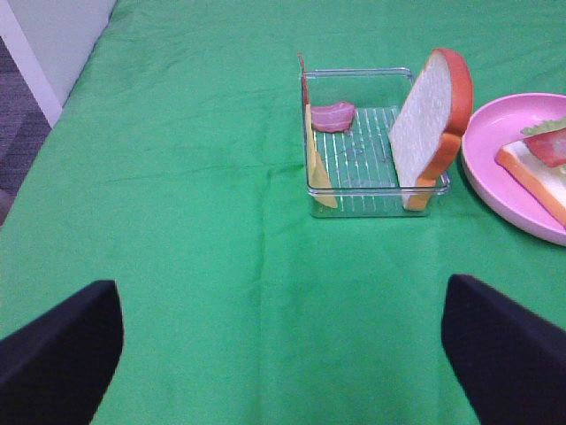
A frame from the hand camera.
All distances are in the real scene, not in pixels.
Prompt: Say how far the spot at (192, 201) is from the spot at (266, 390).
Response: Approx. 20.5cm.

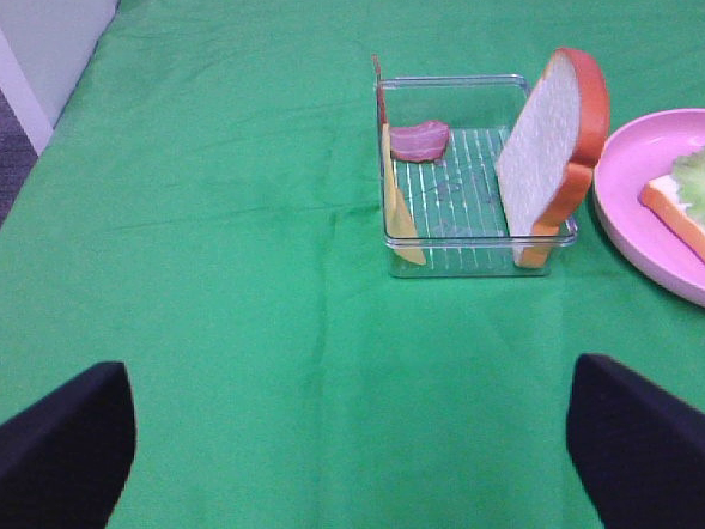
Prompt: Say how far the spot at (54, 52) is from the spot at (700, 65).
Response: Approx. 65.2cm.

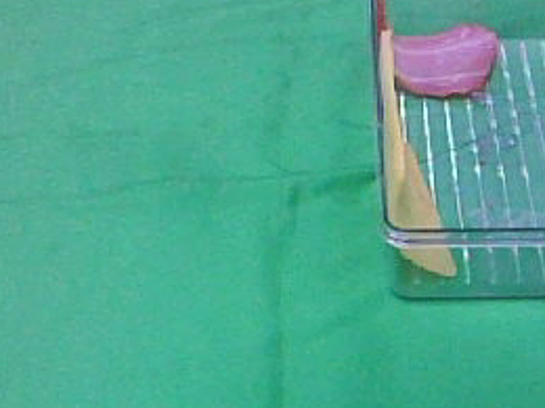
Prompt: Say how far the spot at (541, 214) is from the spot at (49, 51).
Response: Approx. 27.5cm.

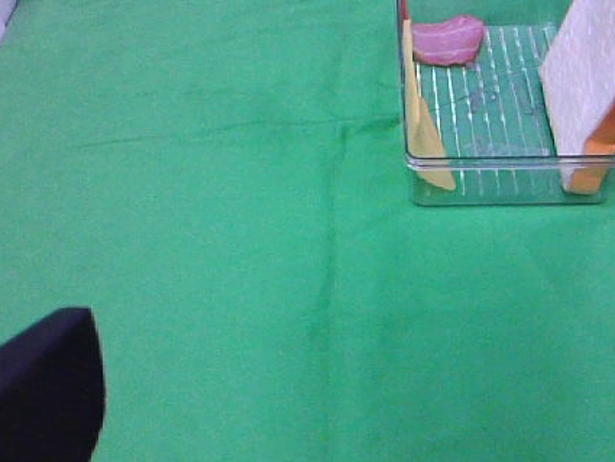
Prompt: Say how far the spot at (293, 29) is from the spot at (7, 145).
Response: Approx. 21.8cm.

